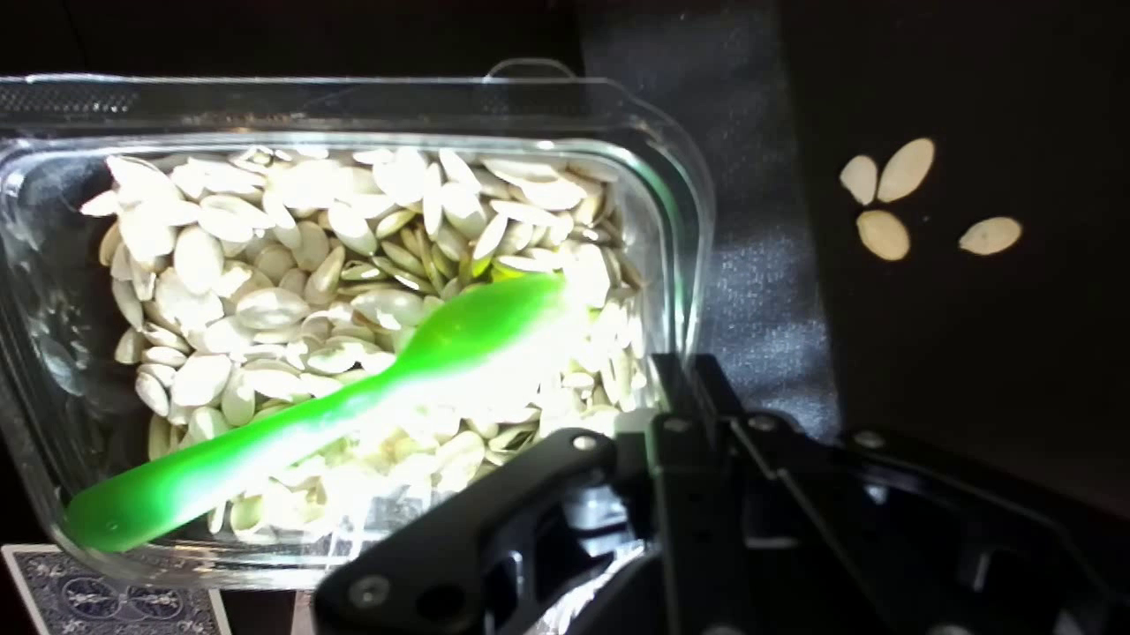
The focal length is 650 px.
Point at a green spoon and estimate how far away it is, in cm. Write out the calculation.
Pixel: (496, 338)
Edges: (65, 515), (579, 307)
Span in the image = sqrt((579 - 65)^2 + (515 - 307)^2) = 554 px
True span ≈ 15.0 cm
Distance = focal length * true span / span in the image = 650 * 15.0 / 554 = 17.6 cm
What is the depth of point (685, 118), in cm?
20.6
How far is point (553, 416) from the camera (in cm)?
18.9
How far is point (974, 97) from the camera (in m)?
0.203
